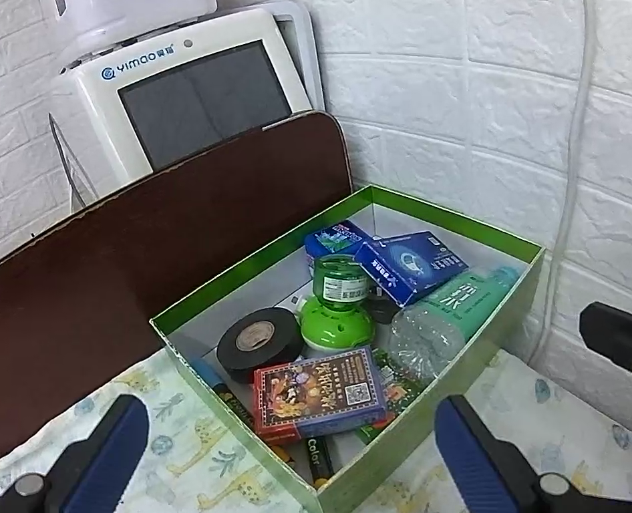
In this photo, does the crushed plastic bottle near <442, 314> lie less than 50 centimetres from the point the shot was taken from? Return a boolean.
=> true
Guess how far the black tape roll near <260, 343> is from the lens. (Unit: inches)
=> 12.8 inches
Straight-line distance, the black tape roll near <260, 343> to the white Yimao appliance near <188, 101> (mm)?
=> 227 millimetres
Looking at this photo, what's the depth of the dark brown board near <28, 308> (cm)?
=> 25.6 centimetres
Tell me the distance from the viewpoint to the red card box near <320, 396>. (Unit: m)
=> 0.266 metres
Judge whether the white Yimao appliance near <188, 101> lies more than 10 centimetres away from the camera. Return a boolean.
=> true
